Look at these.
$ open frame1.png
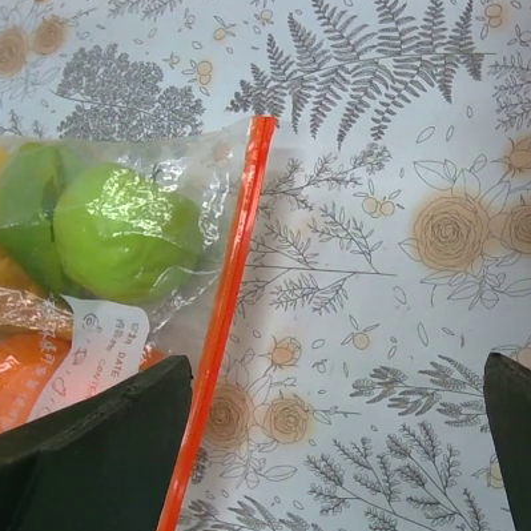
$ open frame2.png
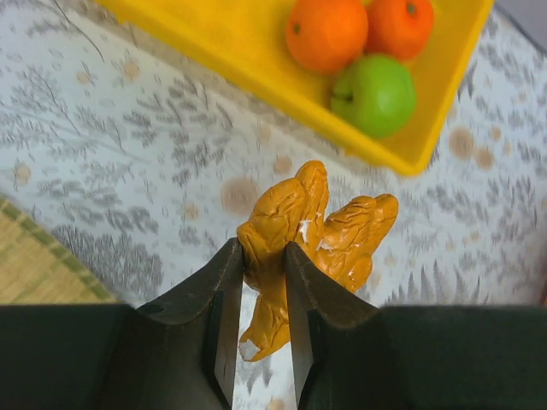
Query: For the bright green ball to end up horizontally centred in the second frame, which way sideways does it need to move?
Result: left
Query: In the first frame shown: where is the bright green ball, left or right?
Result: left
